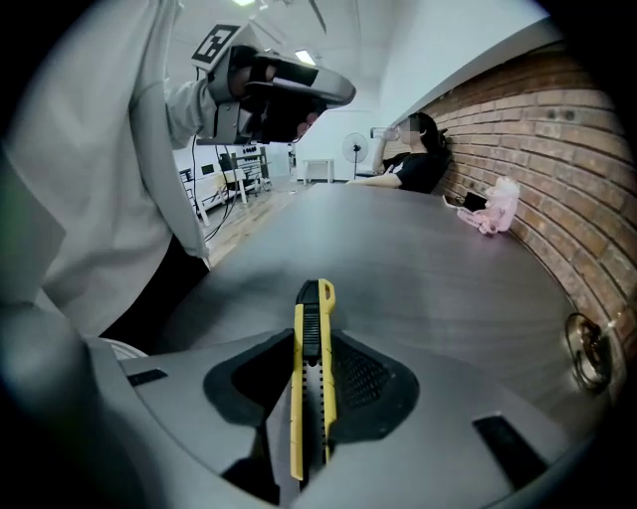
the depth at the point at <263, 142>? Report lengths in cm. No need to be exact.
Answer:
It's about 17 centimetres away.
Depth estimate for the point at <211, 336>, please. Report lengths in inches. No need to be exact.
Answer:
5 inches from the camera.
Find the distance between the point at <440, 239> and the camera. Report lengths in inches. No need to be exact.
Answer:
Its depth is about 10 inches.
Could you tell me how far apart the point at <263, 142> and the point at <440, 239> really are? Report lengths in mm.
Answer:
I'd say 363 millimetres.
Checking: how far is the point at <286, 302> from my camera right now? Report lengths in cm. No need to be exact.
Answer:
About 16 centimetres from the camera.
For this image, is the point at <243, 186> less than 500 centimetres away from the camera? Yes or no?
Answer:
Yes
